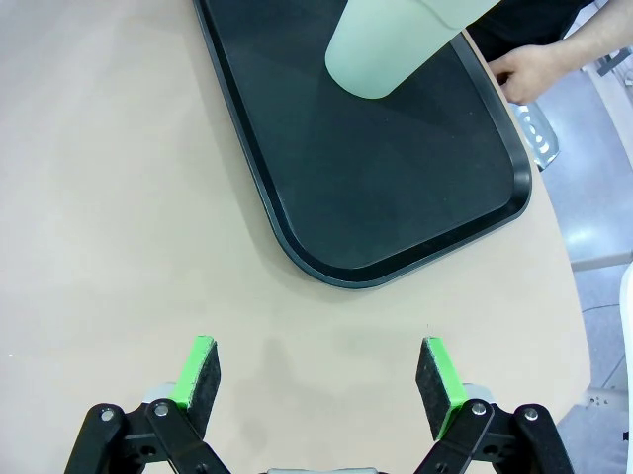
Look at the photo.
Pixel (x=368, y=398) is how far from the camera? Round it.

around 24 cm

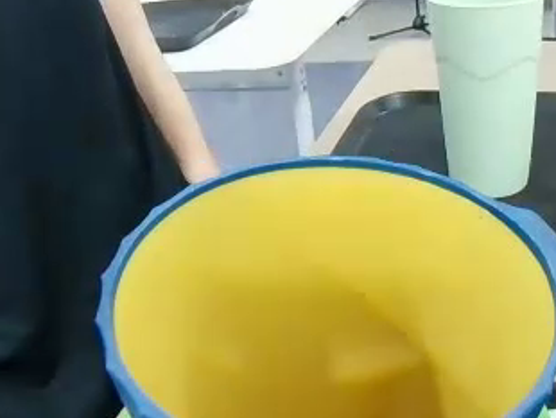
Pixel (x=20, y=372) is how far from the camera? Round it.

around 34 cm

